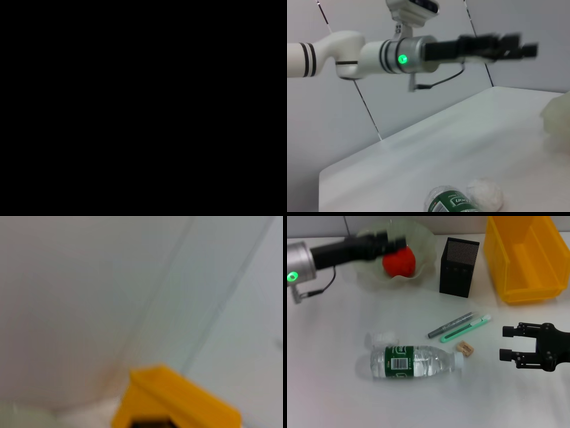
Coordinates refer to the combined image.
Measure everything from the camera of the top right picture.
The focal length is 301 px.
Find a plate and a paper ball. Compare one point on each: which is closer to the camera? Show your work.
Plate: pixel (564, 117), depth: about 52.3 cm
Paper ball: pixel (485, 195), depth: about 41.6 cm
Compare the depths: 41.6 < 52.3
Answer: paper ball
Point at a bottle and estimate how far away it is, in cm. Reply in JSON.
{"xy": [457, 208], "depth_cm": 35.0}
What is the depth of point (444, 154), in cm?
64.2
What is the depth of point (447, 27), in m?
0.93
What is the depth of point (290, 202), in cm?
83.5
